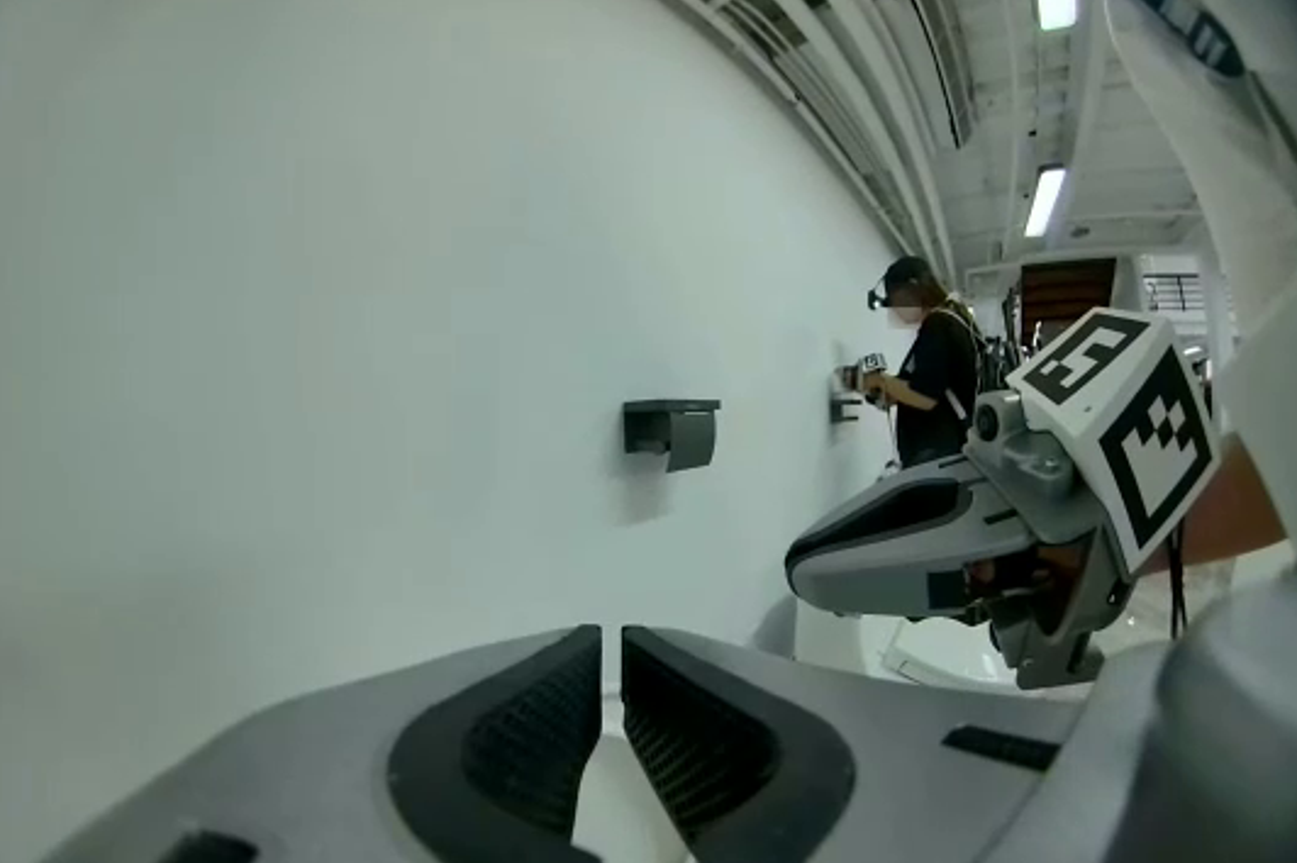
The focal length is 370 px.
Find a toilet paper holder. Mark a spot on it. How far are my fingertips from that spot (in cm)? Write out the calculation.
Where the fingertips would meet: pixel (630, 619), depth ≈ 11.0 cm
Toilet paper holder: pixel (671, 427), depth ≈ 63.2 cm
Forward = object depth − fingertip depth = 63.2 − 11.0 = 52.2 cm
Right of the fingertips ≈ 10.8 cm
Down from the fingertips ≈ -9.1 cm
Total distance = √(forward² + right² + down²) = √(52.2² + 10.8² + (-9.1)²) = 54.1 cm
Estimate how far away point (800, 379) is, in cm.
119.4
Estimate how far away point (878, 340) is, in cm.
198.3
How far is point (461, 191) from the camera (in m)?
0.488
